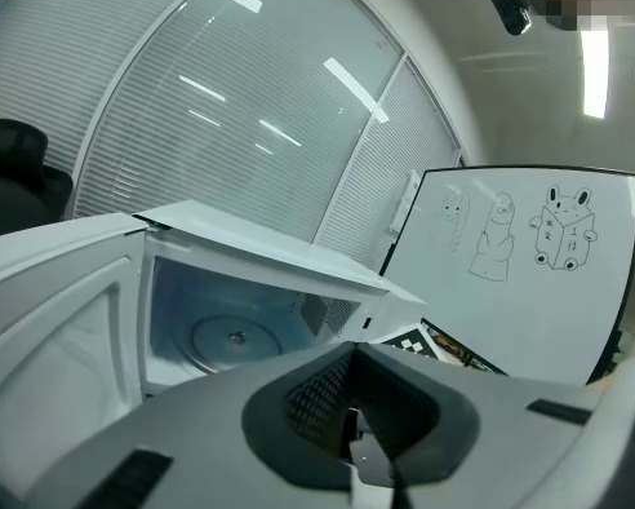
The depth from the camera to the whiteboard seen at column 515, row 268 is 54 centimeters.
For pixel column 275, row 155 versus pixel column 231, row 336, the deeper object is pixel column 275, row 155.
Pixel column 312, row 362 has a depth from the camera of 8 centimeters.
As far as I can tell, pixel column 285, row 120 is 78 centimeters from the camera.
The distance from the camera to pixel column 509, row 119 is 129 centimeters.
